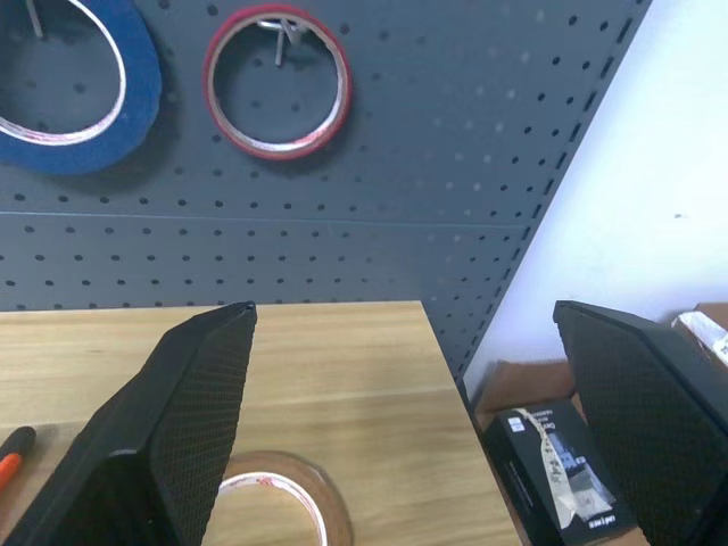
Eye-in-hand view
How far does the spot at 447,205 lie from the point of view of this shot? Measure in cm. Around 35.2 cm.
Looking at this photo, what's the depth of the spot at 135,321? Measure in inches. Around 13.9 in.
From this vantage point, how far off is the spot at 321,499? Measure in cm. Around 26.4 cm.
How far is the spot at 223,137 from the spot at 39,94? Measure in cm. Around 9.6 cm.
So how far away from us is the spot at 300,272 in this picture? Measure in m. Around 0.371 m.
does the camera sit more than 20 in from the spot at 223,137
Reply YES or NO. NO.
